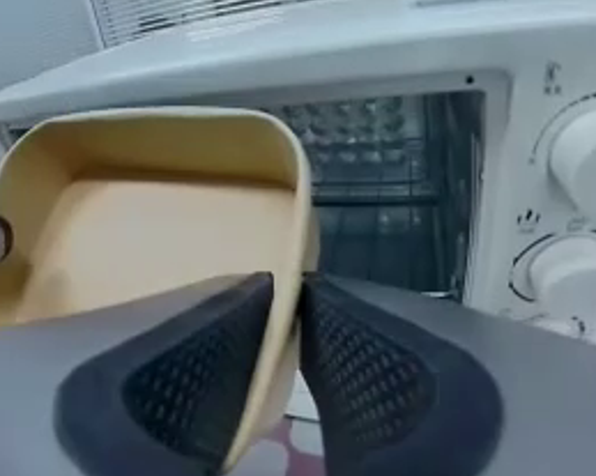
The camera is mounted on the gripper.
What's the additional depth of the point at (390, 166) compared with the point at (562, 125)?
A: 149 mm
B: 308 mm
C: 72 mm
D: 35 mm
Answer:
B
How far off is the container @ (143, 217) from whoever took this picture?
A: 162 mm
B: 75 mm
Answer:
A
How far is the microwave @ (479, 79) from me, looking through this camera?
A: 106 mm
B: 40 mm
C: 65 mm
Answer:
A
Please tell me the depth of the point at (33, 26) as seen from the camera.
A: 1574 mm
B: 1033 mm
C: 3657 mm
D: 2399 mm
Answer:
B
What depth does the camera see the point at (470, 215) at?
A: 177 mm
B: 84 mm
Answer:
A
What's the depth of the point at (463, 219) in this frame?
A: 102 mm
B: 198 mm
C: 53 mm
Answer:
B
